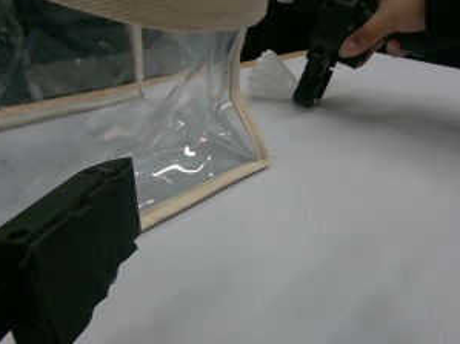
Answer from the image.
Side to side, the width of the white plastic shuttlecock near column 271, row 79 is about 5cm.
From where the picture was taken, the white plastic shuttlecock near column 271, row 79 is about 42cm away.
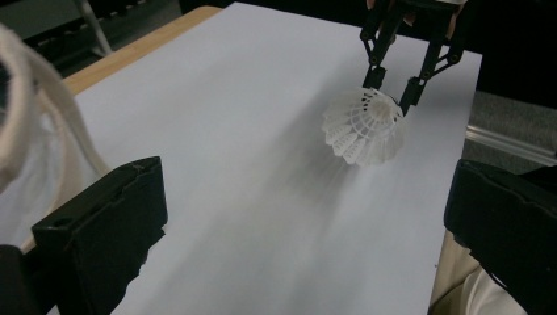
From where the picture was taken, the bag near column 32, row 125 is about 10cm away.
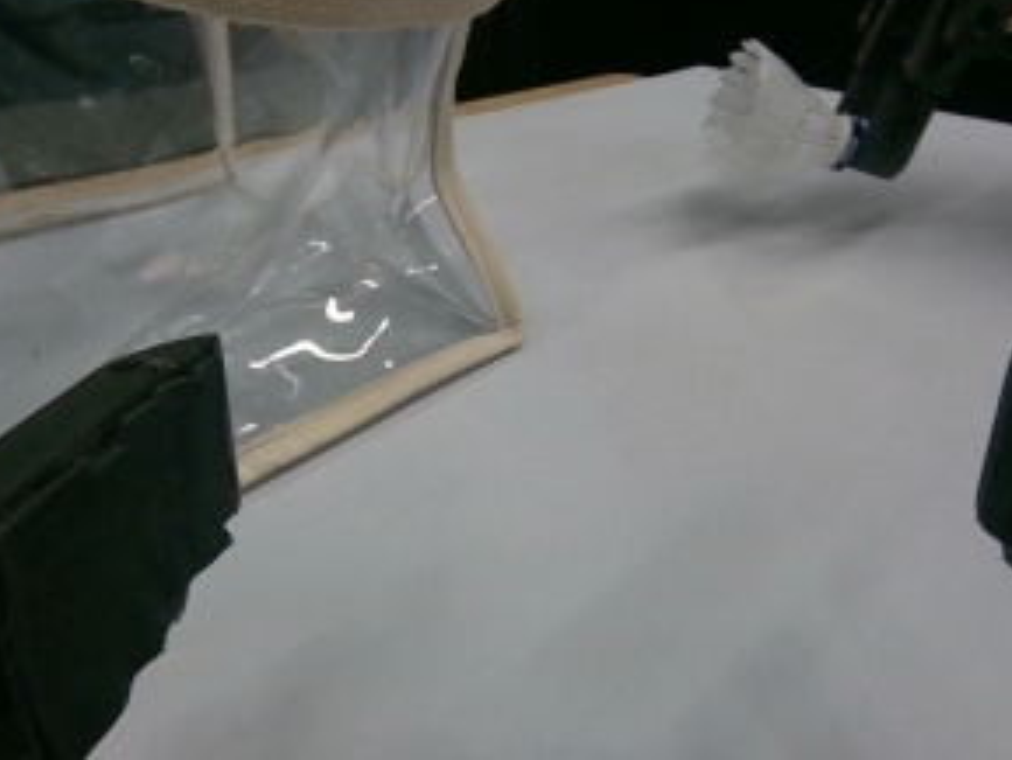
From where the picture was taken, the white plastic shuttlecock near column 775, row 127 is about 35cm away.
